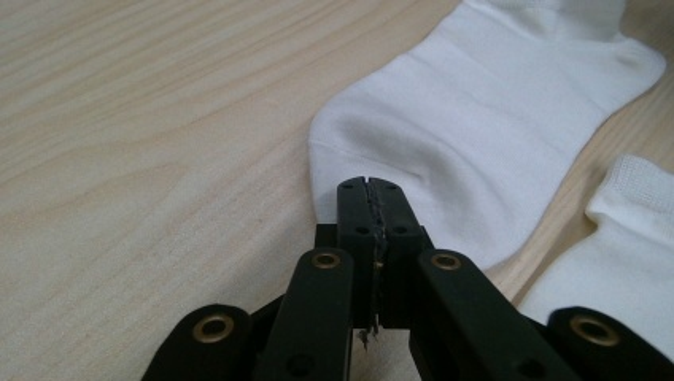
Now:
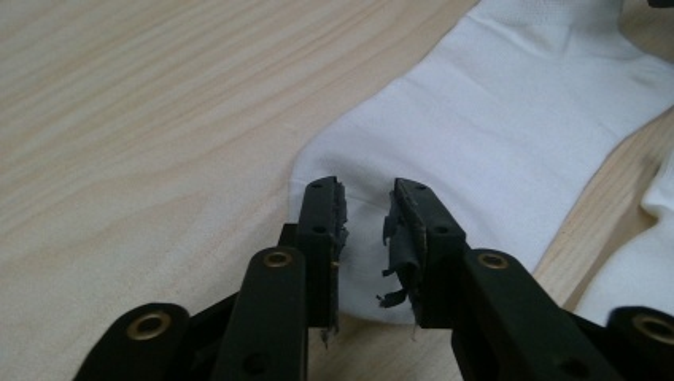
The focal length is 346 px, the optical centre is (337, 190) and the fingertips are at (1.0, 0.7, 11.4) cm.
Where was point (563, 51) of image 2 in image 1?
[554, 33]
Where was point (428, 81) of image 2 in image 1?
[431, 58]
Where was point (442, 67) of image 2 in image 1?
[443, 46]
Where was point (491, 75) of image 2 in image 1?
[486, 55]
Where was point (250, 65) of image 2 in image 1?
[235, 42]
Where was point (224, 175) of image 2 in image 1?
[206, 145]
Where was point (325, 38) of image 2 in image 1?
[312, 19]
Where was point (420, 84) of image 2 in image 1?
[423, 60]
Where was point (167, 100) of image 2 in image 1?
[150, 72]
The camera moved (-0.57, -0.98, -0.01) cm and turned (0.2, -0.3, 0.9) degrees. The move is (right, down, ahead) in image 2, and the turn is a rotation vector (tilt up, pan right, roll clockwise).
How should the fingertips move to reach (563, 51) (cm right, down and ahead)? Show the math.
Match in image 1: (554, 33)
Lens distortion: small
Corrected for the turn = (554, 33) rotated by (-0.2, 0.3, -0.9) degrees = (554, 31)
Shift in y = 31 − 51 = -20 px
Pixels from centre = 31 − 190 = -159 px
Depth = (focal length × move down − pixels from centre × move ahead) ÷ shift = (346 × (-0.98) − (-159) × (-0.01)) ÷ (-20) = (-339.08 − 1.59) ÷ (-20) = -340.67 ÷ (-20) = 17.0 cm
Right of the camera ≈ 11.2 cm
Down from the camera ≈ -7.0 cm
Offset = (right, down, depth) − fingertips = (11.2, -7.0, 17.0) − (1.0, 0.7, 11.4) = (10.2, -7.7, 5.6) cm
Would closing now pinch that exact spot? no
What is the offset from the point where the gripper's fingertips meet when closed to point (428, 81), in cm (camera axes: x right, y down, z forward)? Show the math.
Match in image 1: (431, 58)
Lens distortion: small
Corrected for the turn = (431, 58) rotated by (-0.2, 0.3, -0.9) degrees = (431, 58)
Shift in y = 58 − 81 = -23 px
Pixels from centre = 58 − 190 = -132 px
Depth = (focal length × move down − pixels from centre × move ahead) ÷ shift = (346 × (-0.98) − (-132) × (-0.01)) ÷ (-23) = (-339.08 − 1.32) ÷ (-23) = -340.4 ÷ (-23) = 14.8 cm
Right of the camera = (x − centre x) × depth ÷ focal length = (428 − 337) × 14.8 ÷ 346 = 3.9 cm
Down from the camera = (y − centre y) × depth ÷ focal length = (81 − 190) × 14.8 ÷ 346 = -4.7 cm
Offset = (right, down, depth) − fingertips = (3.9, -4.7, 14.8) − (1.0, 0.7, 11.4) = (2.9, -5.4, 3.4) cm
Would closing now pinch that exact spot? no
